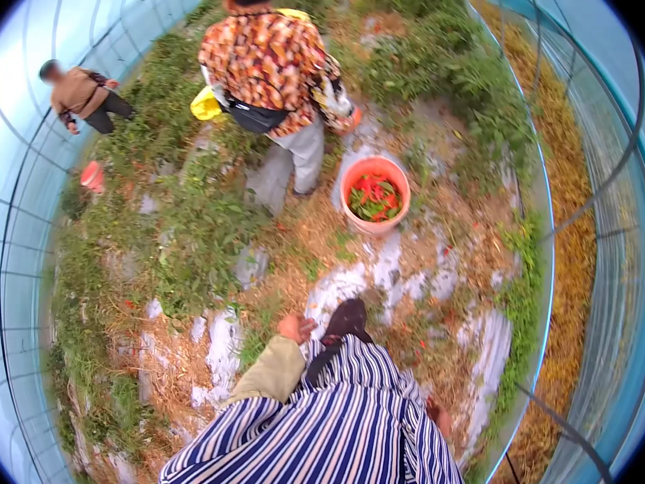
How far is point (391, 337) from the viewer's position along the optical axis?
115.8 cm

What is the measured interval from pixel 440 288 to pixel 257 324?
1.06 meters

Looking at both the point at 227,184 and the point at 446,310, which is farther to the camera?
the point at 227,184

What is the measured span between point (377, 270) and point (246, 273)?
770 mm

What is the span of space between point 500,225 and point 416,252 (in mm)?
575

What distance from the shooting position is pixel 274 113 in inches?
29.94

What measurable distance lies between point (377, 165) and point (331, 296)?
0.72 metres

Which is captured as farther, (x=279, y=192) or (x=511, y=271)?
(x=279, y=192)

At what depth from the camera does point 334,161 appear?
4.980ft

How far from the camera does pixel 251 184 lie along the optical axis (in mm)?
1520

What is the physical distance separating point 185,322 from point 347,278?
3.631ft

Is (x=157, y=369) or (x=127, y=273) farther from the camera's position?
(x=127, y=273)

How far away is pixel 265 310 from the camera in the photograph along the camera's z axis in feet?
4.47

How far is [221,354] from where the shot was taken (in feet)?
4.32

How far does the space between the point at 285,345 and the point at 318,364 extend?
4.69 inches

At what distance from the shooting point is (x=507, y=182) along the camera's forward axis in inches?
49.48

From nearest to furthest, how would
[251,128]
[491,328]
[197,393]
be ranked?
1. [251,128]
2. [491,328]
3. [197,393]

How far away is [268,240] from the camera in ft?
4.84

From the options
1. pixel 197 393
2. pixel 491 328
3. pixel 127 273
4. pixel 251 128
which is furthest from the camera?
pixel 127 273

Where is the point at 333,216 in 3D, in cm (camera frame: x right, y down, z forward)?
(6.4, -14.8, 143.9)

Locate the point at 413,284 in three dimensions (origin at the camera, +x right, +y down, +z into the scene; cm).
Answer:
(48.8, 22.3, 125.4)

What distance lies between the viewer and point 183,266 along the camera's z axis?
42.60 inches

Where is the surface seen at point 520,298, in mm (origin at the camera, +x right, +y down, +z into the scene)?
(1121, 304, 1032)
